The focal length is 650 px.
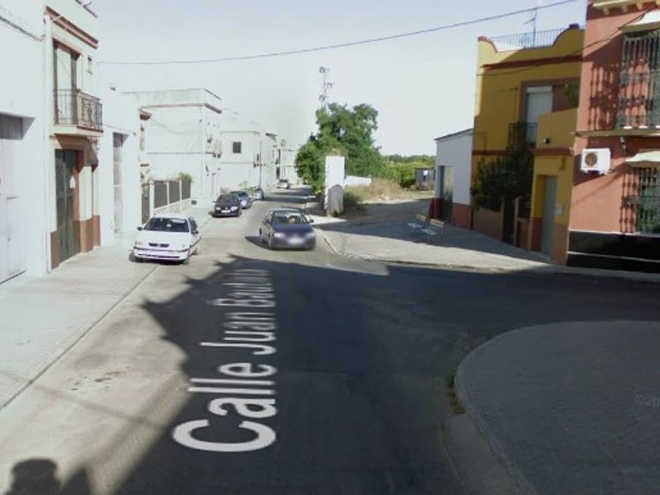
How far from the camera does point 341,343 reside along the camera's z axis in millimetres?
9587

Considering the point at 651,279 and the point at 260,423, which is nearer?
the point at 260,423

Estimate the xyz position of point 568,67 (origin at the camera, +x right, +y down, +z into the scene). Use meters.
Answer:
(9.12, -6.86, 24.26)

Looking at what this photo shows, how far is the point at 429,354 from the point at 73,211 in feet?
43.8

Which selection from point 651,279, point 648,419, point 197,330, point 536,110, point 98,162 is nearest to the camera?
point 648,419

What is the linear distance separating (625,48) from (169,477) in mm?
16455

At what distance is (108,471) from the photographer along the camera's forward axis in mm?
5335

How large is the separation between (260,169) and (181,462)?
235ft

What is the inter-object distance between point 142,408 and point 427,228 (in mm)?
20828

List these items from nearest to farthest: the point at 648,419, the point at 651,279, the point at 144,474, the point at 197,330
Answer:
the point at 144,474
the point at 648,419
the point at 197,330
the point at 651,279

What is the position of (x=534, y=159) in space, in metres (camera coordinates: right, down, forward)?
(7.33, -3.14, 22.88)

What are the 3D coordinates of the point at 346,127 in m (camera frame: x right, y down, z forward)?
(1.39, -10.14, 54.43)

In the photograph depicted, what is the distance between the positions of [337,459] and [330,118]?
1981 inches

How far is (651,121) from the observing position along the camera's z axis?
16.5 meters

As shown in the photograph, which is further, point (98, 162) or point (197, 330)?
point (98, 162)

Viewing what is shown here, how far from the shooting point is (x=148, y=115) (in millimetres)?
29974

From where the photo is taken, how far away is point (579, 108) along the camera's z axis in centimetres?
1797

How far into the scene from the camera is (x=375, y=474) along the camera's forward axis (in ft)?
17.5

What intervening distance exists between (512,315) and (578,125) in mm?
8536

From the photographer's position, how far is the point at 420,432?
20.7 ft

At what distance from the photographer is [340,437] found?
20.0 ft

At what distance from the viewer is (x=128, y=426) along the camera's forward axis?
20.8 feet
